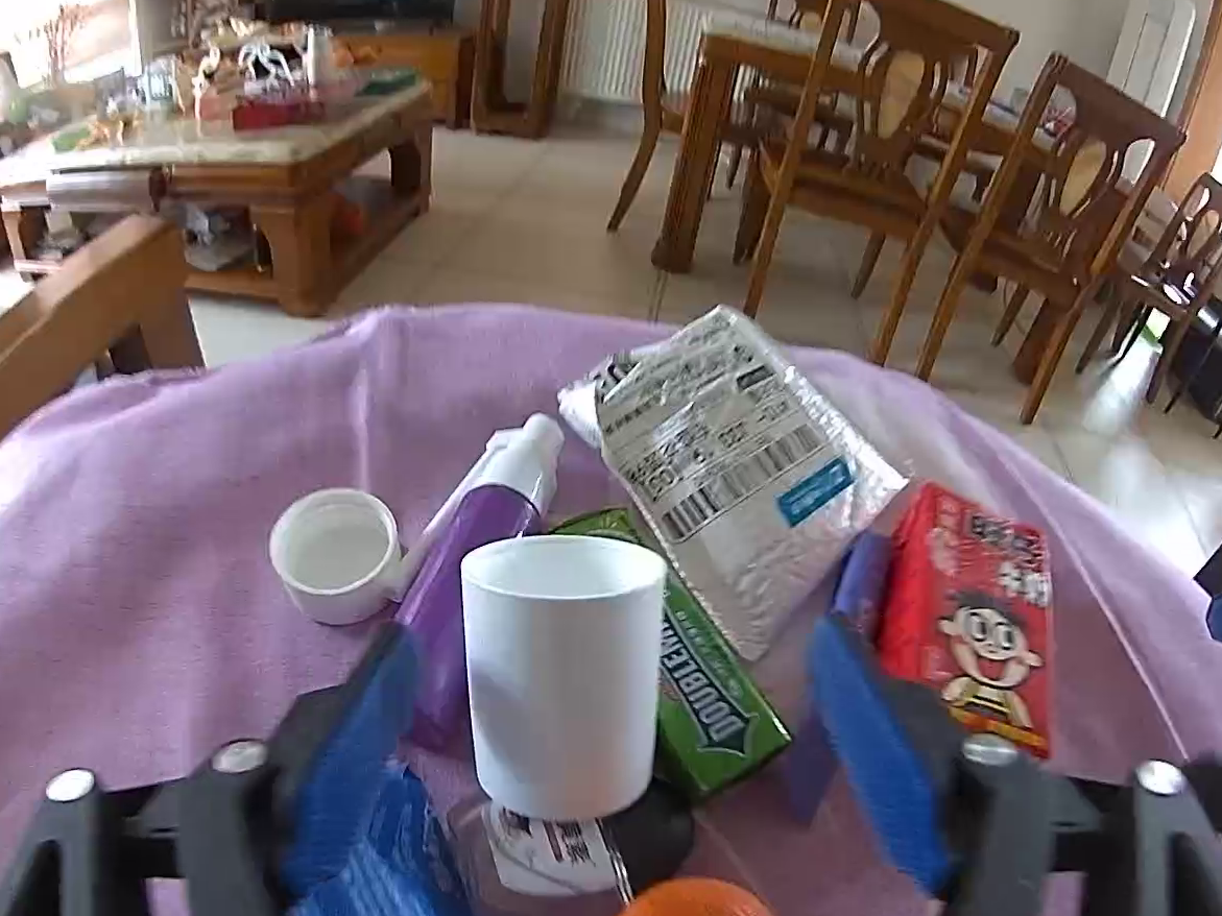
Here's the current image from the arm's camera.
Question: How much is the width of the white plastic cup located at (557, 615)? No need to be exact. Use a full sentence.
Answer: Side to side, the width of the white plastic cup located at (557, 615) is about 34 mm.

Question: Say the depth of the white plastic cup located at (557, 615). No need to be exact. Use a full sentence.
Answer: The picture puts the white plastic cup located at (557, 615) at a depth of 100 mm.

